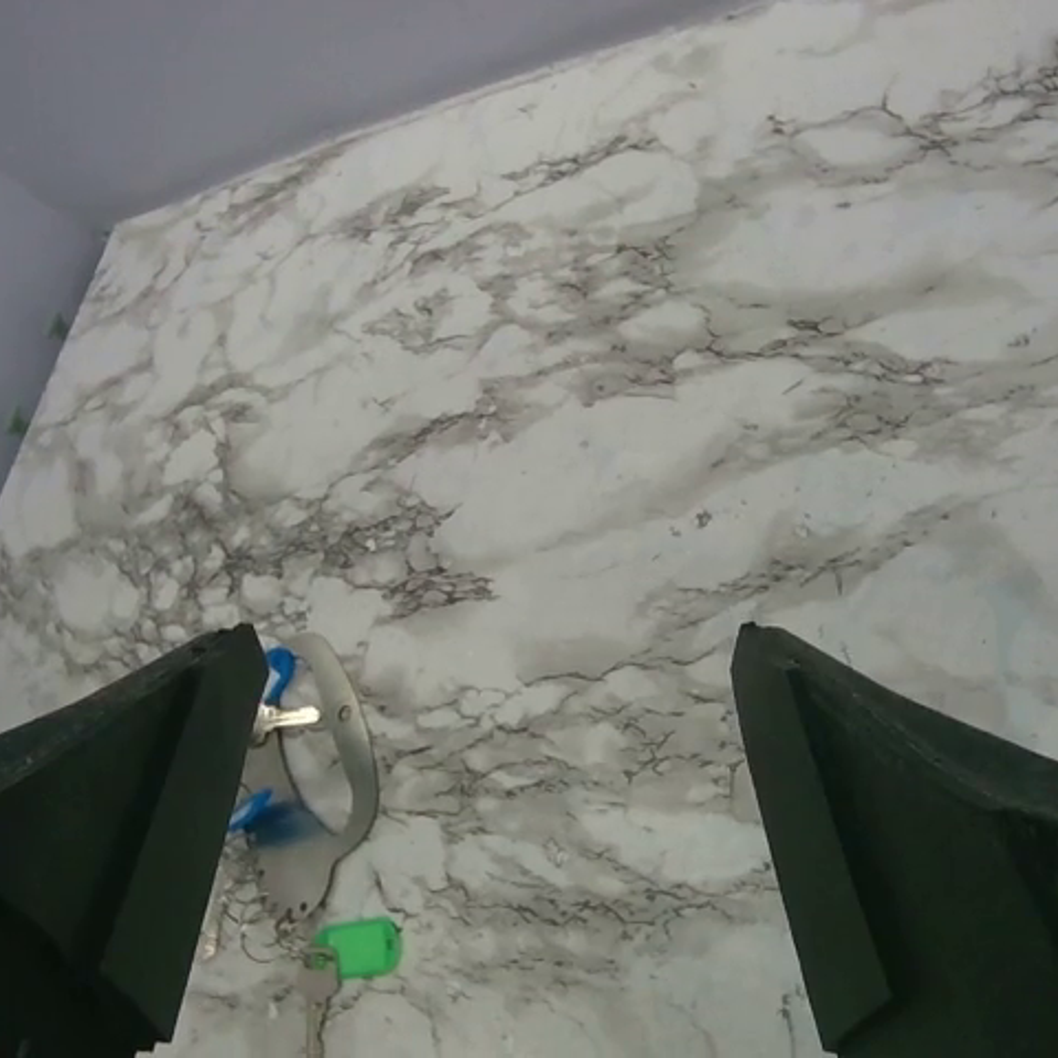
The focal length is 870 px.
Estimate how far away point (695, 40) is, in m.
0.461
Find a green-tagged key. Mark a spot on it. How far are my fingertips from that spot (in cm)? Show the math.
Where the fingertips would meet: pixel (490, 649), depth ≈ 14.9 cm
Green-tagged key: pixel (369, 942), depth ≈ 36.7 cm
Forward = object depth − fingertip depth = 36.7 − 14.9 = 21.8 cm
Right of the fingertips ≈ -6.1 cm
Down from the fingertips ≈ 15.4 cm
Distance = √(forward² + right² + down²) = √(21.8² + (-6.1)² + 15.4²) = 27.4 cm
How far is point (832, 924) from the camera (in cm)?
10.2
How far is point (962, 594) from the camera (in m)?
0.290
